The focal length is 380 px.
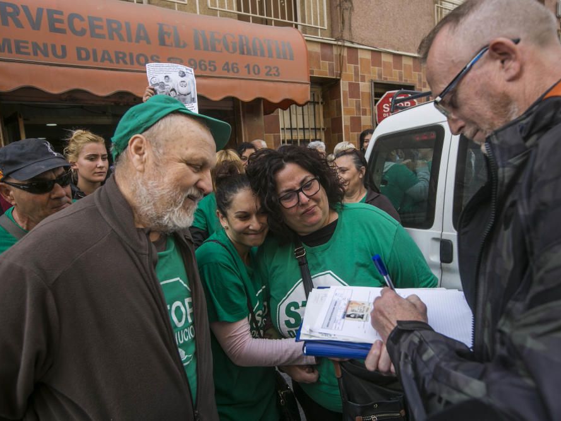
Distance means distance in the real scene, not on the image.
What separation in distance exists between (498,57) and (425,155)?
2.26 m

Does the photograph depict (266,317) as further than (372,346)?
Yes

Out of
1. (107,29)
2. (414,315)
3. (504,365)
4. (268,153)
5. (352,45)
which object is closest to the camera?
(504,365)

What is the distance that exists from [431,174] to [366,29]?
6.39 meters

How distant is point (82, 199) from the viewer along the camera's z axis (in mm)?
1229

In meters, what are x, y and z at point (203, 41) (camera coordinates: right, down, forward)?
(-1.04, -2.28, 5.15)

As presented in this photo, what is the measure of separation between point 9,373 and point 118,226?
0.46 m

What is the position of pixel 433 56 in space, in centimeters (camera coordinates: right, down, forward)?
(39, -40, 97)

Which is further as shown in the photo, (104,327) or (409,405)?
(104,327)

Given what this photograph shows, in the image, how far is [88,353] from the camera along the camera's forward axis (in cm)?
106

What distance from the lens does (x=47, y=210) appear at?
1969mm

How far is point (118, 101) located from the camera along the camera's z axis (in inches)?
216

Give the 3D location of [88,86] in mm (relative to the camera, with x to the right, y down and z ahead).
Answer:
(-2162, -1391, 4308)

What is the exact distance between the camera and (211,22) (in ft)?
17.3

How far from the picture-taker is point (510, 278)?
2.33ft

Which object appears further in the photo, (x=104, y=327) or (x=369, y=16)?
(x=369, y=16)

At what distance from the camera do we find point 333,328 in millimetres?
1219

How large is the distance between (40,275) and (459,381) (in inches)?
39.8

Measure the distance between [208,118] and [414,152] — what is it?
7.41 feet

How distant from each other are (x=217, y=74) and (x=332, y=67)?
10.9 feet

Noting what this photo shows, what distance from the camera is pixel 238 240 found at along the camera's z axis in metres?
1.75

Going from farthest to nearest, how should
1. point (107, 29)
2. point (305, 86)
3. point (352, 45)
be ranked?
point (352, 45), point (305, 86), point (107, 29)

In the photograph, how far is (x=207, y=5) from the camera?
6225 mm
